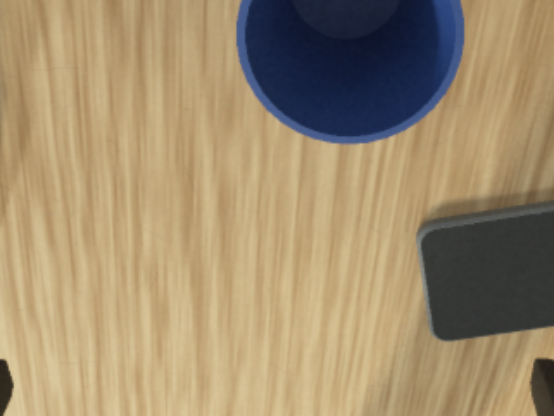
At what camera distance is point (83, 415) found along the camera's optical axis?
459mm

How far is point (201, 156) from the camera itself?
367 millimetres

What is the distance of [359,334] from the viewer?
417 mm

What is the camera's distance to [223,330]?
42.1cm

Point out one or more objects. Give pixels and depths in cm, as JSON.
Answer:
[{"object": "cup", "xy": [349, 31], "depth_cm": 32.8}]

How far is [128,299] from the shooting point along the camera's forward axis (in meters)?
0.413

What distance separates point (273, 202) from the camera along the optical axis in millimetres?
378

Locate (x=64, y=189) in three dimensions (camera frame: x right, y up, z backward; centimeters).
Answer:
(-10.1, 0.9, -38.1)

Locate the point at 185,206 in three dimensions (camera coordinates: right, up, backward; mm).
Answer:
(-44, 1, -382)

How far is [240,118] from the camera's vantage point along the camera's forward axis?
1.168ft

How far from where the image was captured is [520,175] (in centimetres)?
36.2
